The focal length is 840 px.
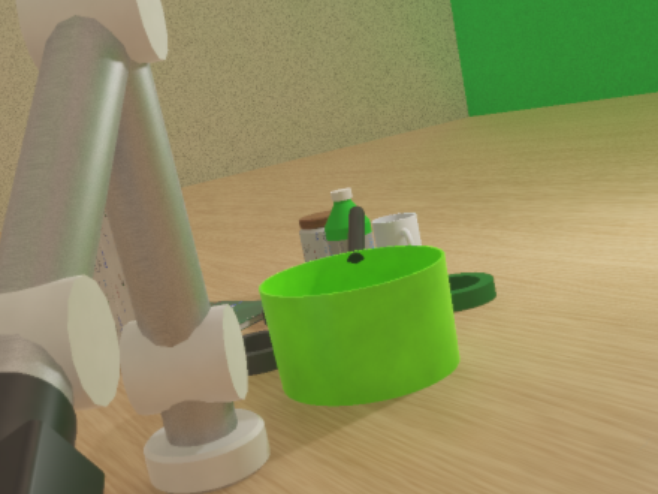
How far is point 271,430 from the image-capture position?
802 millimetres

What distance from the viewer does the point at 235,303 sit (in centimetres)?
133.5

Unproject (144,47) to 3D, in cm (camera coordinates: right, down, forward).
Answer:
(-13.8, -14.8, 62.5)

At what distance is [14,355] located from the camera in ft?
1.509

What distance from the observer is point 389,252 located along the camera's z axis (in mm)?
983

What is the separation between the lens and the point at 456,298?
107.8 centimetres

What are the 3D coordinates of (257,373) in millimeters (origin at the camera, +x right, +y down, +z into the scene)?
(-84, 148, 981)

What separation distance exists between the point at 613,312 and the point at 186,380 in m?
0.517

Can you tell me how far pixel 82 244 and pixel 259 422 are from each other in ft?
0.877

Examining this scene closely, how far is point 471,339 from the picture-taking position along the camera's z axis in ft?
3.157

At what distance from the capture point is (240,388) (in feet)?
2.328

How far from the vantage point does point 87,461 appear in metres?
0.396

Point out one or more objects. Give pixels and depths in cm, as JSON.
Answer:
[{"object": "pot", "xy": [362, 324], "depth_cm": 80.9}]
